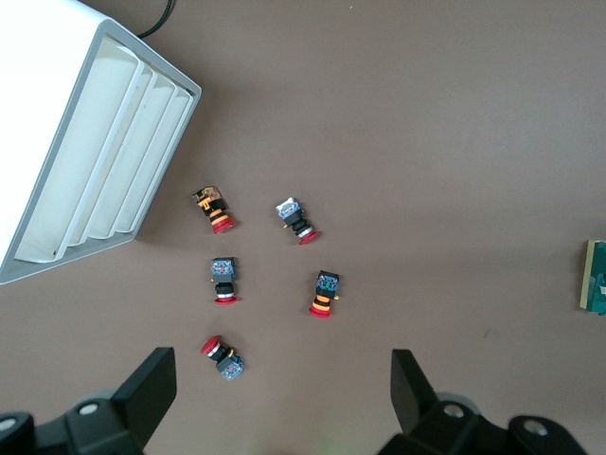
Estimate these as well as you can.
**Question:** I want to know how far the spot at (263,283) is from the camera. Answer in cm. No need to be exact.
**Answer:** 66

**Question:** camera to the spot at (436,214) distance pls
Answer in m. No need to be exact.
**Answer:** 0.63

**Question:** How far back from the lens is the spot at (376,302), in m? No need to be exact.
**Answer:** 0.66

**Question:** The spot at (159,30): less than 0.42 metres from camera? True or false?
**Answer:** false

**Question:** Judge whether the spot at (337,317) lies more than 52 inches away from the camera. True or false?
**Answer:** false

